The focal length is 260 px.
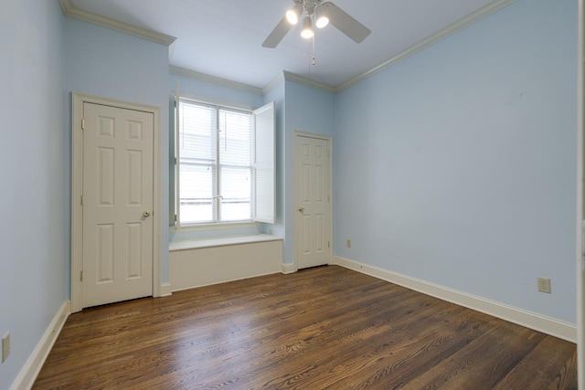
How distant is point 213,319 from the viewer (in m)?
2.38

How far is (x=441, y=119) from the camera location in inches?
112

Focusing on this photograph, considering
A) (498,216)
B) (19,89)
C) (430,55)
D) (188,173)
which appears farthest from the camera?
(188,173)

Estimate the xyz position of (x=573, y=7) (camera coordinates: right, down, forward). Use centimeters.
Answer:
(213, -142, 198)

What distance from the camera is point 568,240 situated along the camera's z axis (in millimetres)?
2020

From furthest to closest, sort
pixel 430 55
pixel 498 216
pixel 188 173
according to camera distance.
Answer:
1. pixel 188 173
2. pixel 430 55
3. pixel 498 216

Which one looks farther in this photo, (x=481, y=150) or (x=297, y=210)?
(x=297, y=210)

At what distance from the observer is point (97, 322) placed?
7.50 ft

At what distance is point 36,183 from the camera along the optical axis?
1721 millimetres

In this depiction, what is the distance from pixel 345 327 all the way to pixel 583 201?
2.08 metres

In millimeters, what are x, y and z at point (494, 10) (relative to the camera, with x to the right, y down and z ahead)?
(1854, -1698, 2400)

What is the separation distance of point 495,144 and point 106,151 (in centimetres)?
376

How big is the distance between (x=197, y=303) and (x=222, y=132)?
2.39 meters

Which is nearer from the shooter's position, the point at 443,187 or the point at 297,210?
the point at 443,187

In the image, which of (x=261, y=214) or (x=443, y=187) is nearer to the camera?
(x=443, y=187)

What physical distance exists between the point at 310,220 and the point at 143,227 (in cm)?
224

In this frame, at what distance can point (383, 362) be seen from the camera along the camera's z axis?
1758 mm

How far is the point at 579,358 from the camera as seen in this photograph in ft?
1.44

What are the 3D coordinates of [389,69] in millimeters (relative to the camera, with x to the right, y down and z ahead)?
(1270, -1634, 3406)

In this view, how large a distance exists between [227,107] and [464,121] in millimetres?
3077

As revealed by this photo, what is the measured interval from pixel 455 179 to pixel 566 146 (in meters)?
0.84

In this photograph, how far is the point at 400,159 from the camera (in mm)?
3273

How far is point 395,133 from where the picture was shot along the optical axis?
3.34 meters
